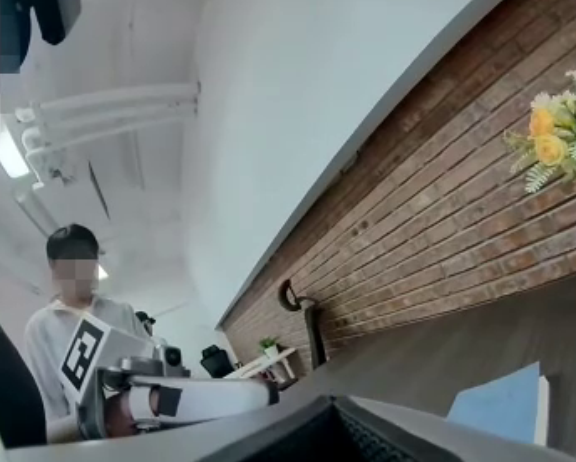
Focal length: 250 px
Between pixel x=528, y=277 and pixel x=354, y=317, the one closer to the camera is pixel x=528, y=277.
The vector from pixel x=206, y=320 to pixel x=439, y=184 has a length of 4500mm.
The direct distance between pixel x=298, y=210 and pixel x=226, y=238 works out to 1112mm.
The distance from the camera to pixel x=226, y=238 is 2128mm.
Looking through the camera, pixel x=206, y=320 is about 4362mm away.
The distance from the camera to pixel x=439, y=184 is 684mm.
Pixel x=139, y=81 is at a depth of 1917mm.
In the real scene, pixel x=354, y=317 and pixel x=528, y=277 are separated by 830mm, point to point.
